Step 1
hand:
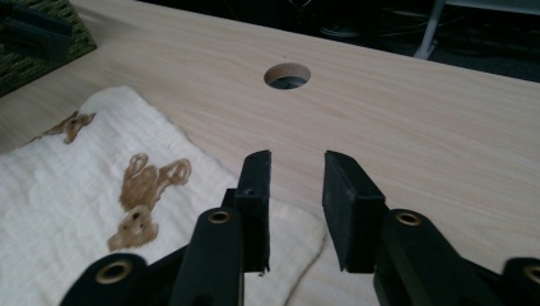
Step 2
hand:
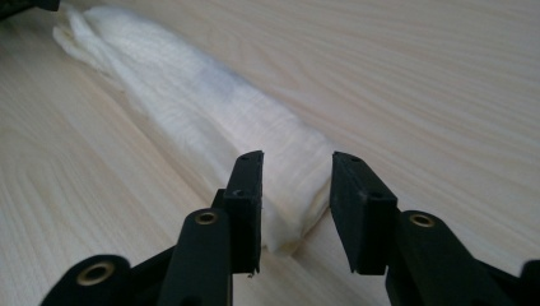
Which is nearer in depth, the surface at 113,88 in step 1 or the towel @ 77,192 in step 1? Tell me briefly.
The towel @ 77,192 in step 1 is closer to the camera.
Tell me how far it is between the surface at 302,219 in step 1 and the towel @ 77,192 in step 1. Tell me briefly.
Close to 18.4 centimeters.
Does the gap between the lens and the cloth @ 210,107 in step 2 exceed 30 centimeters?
Nope.
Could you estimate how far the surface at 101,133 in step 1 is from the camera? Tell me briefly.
Somewhere near 26.8 centimeters.
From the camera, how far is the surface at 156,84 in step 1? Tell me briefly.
Depth: 31.1 centimeters.
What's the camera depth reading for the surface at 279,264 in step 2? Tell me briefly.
13.5 centimeters.
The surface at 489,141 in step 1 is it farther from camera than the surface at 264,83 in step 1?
Nope.
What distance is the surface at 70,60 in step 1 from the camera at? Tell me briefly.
Estimated at 37.3 centimeters.
